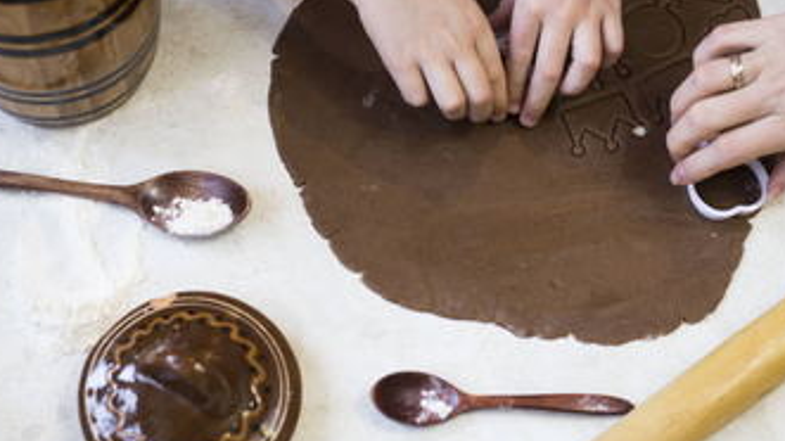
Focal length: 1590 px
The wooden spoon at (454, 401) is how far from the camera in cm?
~90.9 centimetres.

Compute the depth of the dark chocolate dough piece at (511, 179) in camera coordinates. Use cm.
~96.1 centimetres.

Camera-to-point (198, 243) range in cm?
~94.0 centimetres.

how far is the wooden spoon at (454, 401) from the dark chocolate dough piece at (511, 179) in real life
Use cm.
~14.2 centimetres.

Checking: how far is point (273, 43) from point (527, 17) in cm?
~16.8 centimetres.

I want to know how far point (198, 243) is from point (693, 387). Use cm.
~30.1 centimetres.

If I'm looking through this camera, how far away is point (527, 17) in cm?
~93.2 centimetres.

